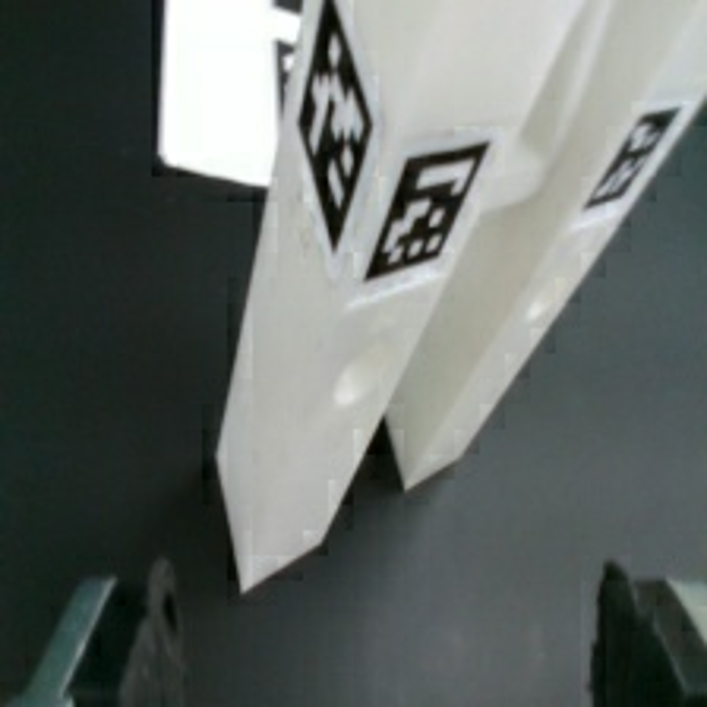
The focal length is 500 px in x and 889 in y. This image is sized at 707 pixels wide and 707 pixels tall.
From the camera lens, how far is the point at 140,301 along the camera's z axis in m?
0.186

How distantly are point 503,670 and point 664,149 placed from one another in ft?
0.394

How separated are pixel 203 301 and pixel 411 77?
14.1 cm

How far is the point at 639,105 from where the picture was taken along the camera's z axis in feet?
0.379

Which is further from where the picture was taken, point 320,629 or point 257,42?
point 257,42

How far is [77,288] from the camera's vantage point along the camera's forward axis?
179 millimetres

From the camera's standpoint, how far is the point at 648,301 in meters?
0.315

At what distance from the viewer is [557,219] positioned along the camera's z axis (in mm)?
135

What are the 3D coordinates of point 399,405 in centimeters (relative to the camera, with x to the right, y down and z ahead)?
(1.7, 1.3, 20.5)

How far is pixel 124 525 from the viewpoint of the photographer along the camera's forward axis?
160 mm

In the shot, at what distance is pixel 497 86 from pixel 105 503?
139 millimetres

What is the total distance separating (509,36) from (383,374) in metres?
0.061

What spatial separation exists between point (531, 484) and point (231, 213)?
0.151 metres

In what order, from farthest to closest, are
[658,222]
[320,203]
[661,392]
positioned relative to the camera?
[658,222]
[661,392]
[320,203]

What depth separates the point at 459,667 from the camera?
18.9 centimetres

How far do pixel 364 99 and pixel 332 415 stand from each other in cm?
5.3

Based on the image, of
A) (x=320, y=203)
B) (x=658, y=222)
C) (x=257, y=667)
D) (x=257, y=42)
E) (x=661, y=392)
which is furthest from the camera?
(x=658, y=222)

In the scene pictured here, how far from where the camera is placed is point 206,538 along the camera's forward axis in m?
0.169

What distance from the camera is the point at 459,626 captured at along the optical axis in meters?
0.194

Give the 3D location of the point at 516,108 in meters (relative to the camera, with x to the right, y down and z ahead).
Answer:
(0.029, -0.024, 0.091)

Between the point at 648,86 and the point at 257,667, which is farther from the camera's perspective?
the point at 257,667

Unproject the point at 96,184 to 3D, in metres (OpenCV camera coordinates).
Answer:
(-0.102, -0.036, 0.195)

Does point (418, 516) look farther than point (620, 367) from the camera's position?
No
